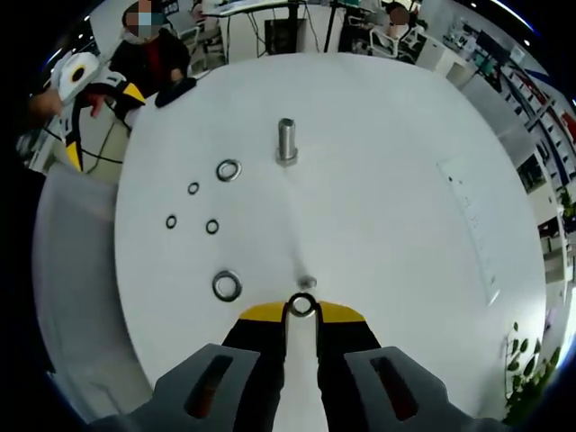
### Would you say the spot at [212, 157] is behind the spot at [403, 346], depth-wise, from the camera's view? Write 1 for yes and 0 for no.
1

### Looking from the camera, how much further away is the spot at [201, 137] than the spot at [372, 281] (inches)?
2.4 inches

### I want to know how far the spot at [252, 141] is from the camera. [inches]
10.3 inches

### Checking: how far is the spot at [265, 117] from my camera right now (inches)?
11.0 inches

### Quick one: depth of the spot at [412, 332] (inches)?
7.1 inches

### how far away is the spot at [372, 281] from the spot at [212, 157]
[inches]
10.6 inches

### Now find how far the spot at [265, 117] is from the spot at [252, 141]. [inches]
2.3 inches

